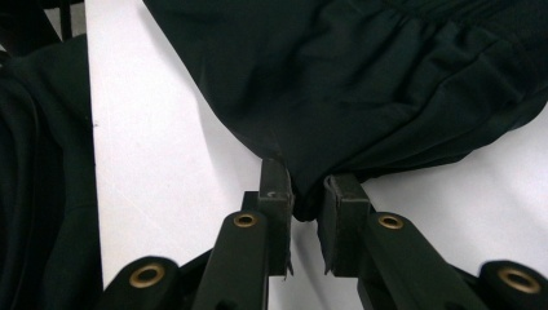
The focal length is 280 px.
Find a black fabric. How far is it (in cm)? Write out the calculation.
Pixel: (367, 87)
Edges: (213, 109), (540, 109)
Size in pixels = 540 − 213 = 327 px
Physical size ≈ 11.4 cm
Depth = focal length × physical size ÷ size in pixels = 280 × 11.4 ÷ 327 = 9.8 cm
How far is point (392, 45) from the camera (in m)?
0.102
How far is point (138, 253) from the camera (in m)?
0.121
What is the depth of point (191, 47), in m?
0.143
